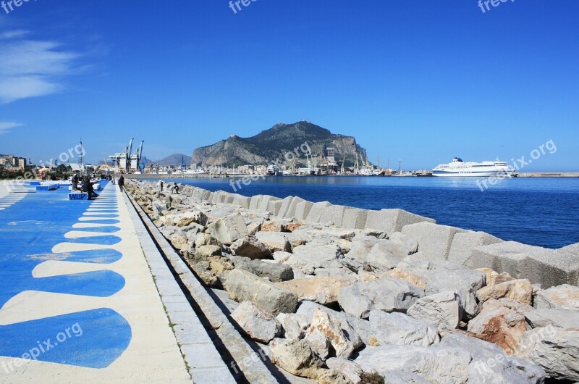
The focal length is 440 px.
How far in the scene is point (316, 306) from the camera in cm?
503

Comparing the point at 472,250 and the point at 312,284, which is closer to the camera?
the point at 312,284

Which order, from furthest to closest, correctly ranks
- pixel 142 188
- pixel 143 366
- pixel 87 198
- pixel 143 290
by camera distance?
pixel 142 188 → pixel 87 198 → pixel 143 290 → pixel 143 366

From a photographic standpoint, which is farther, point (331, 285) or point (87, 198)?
point (87, 198)

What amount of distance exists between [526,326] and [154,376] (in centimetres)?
427

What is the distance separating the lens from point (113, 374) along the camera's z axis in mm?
3344

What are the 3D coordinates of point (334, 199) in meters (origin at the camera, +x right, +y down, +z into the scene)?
(4.53, 0.77, 44.81)

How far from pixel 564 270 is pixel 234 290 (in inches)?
203

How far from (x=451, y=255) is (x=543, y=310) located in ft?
12.7

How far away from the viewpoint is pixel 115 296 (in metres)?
5.25

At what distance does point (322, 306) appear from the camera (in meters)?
5.42

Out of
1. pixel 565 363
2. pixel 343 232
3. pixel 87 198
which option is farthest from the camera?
pixel 87 198

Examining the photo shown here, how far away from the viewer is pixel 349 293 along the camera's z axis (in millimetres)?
5734

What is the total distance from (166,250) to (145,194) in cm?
2031

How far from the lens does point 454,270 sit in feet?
21.9

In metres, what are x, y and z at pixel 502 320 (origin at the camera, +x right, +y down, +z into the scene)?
(2.55, 1.54, 5.26)

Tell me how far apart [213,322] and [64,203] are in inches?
621

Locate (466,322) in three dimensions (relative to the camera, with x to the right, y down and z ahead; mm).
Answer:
(2331, 1721, 5797)

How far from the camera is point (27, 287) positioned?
5637 mm

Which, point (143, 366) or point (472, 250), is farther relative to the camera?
point (472, 250)

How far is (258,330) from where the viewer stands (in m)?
4.47

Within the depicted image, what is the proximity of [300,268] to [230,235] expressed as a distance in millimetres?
2484

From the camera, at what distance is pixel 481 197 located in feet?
157
